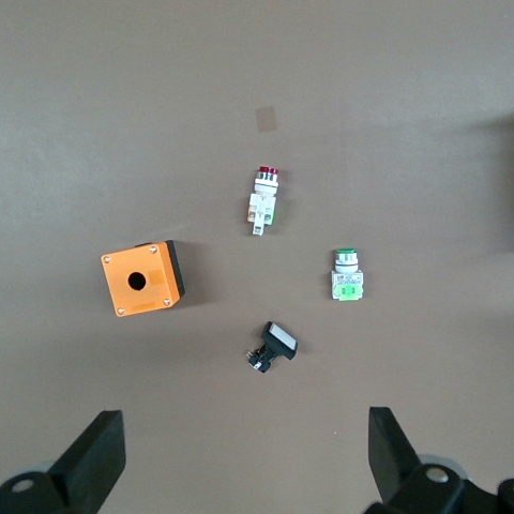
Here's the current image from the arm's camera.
At what distance from the camera does the orange box appear?
0.492 m from the camera.
the orange box, width
It's about 0.086 m across.
